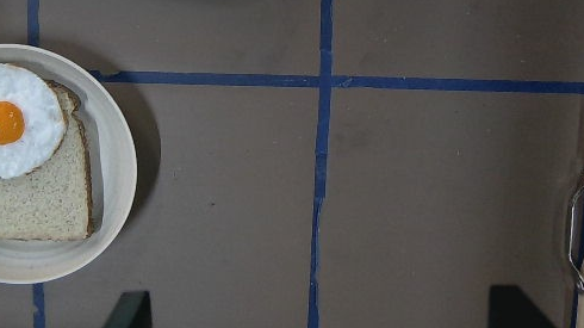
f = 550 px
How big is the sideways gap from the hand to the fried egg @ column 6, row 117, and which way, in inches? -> left 8.9
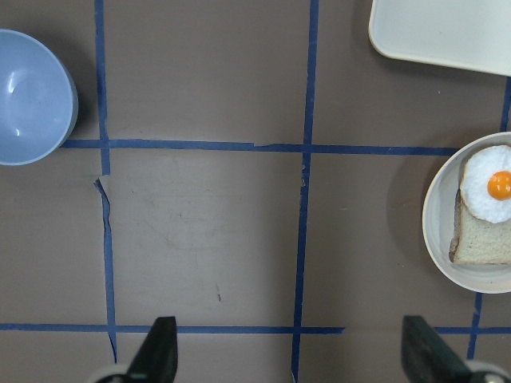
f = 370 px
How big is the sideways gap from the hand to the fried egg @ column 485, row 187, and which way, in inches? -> right 9.9
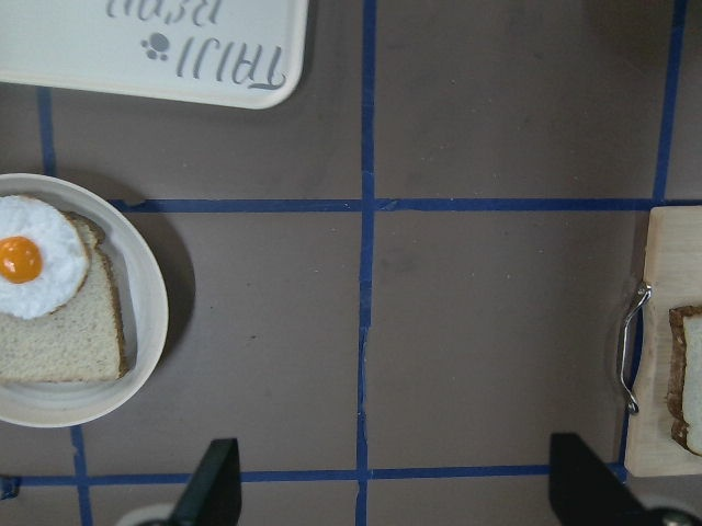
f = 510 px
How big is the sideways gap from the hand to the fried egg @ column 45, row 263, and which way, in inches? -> left 9.4
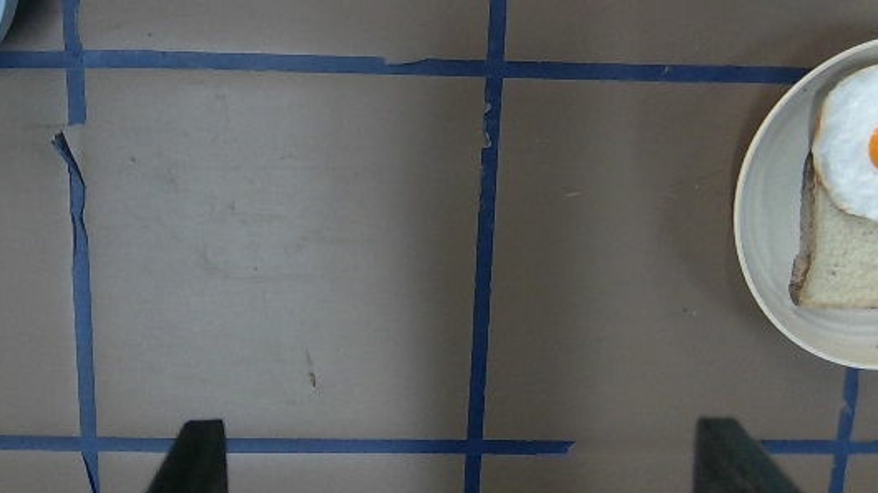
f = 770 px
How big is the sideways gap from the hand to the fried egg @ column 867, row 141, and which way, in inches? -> right 9.9
